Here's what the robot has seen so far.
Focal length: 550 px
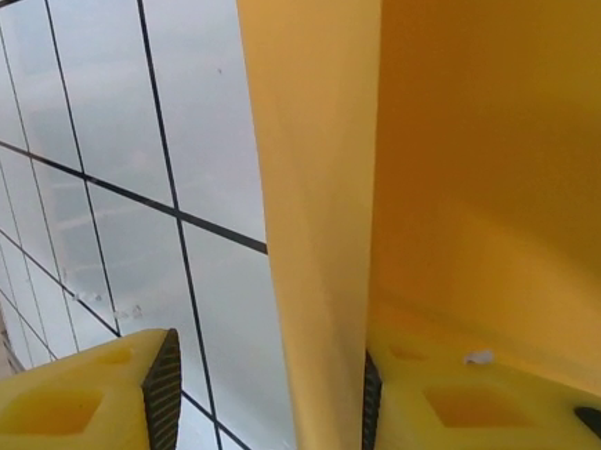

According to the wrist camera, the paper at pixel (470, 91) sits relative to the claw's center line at 1.4 inches up.
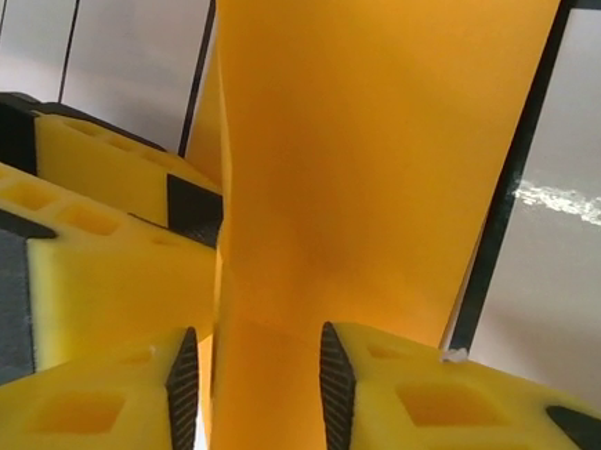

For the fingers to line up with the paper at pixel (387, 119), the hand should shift 1.1 inches right.
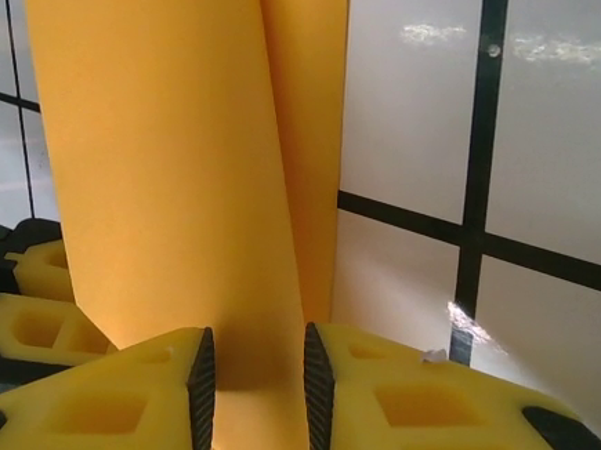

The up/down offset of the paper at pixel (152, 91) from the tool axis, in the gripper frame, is 1.5 inches up.
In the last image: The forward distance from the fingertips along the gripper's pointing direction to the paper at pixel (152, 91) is 0.9 inches.
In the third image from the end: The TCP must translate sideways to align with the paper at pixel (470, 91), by 1.6 inches right.
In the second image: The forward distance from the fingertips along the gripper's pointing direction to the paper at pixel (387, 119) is 1.6 inches.
